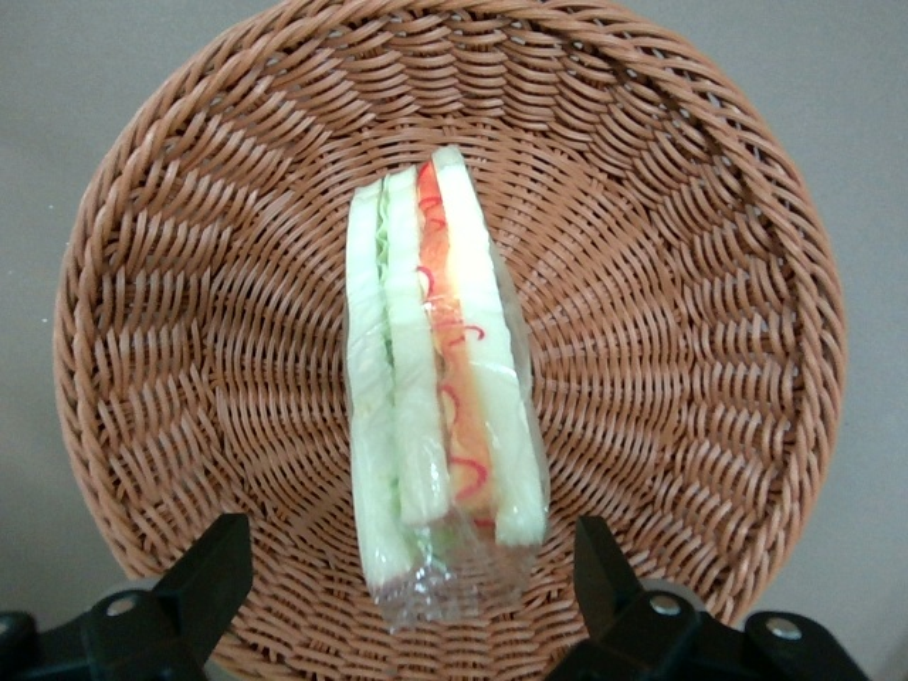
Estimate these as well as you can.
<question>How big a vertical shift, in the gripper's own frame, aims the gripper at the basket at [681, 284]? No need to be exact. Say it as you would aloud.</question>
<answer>Up: seven centimetres</answer>
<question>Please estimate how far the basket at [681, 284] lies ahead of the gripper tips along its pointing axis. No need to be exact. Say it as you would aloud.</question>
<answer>Nine centimetres</answer>
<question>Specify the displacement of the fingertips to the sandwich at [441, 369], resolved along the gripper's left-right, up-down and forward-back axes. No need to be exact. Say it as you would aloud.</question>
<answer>Right: one centimetre, up: five centimetres, back: zero centimetres</answer>
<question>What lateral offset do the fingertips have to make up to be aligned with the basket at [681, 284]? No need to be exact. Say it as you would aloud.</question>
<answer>Right: eleven centimetres</answer>
